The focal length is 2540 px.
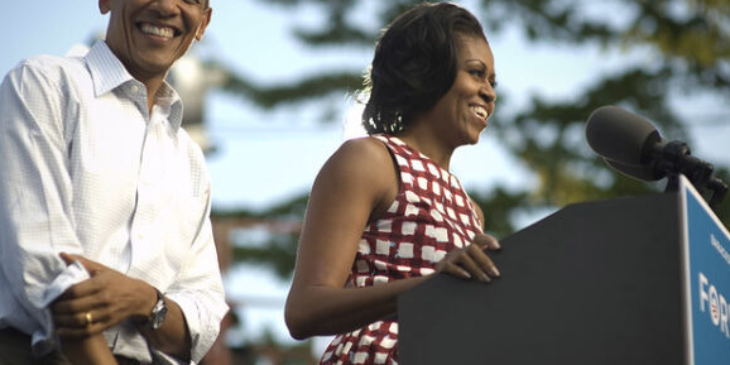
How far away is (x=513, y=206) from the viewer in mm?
25467

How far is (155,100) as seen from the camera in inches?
190

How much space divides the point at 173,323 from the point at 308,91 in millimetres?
31289

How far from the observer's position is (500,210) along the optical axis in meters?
25.6

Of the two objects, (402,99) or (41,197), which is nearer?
(41,197)

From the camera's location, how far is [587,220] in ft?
12.3

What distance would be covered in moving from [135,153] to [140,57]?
0.32 meters

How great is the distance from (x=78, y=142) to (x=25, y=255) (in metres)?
0.36

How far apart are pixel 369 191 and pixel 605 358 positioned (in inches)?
47.0

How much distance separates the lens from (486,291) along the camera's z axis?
3.89m

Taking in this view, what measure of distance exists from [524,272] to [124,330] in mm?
783

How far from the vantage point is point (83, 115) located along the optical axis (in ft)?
14.2

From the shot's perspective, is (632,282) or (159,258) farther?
(159,258)

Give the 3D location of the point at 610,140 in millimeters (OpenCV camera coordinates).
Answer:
(448, -76, 4630)

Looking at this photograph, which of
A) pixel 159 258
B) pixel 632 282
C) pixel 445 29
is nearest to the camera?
pixel 632 282

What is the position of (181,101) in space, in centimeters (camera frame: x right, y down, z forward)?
(-35, -15, 484)

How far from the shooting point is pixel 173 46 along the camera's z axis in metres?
4.76

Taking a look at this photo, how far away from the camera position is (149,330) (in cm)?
425

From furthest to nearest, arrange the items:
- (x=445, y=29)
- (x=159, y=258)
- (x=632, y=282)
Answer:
(x=445, y=29) > (x=159, y=258) > (x=632, y=282)

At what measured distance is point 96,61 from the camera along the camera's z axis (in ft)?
15.1

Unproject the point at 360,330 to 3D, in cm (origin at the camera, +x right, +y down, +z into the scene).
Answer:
(-1, 28, 482)

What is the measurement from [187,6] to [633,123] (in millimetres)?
887
